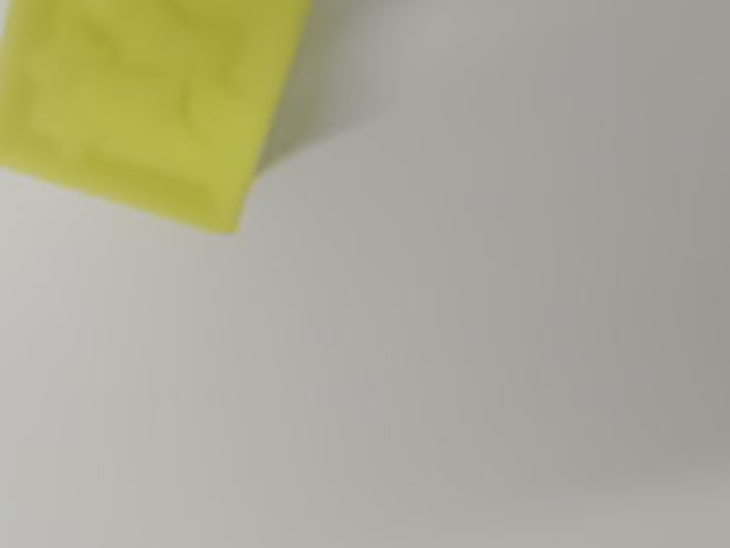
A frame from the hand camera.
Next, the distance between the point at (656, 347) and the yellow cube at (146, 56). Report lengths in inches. 6.0
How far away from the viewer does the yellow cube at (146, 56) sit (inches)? 9.4
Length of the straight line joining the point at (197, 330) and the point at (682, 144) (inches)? 5.0
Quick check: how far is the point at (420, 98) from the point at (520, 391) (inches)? 3.2
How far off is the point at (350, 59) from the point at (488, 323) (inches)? 2.9
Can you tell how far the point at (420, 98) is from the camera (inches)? 11.6
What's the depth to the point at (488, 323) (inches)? 12.3
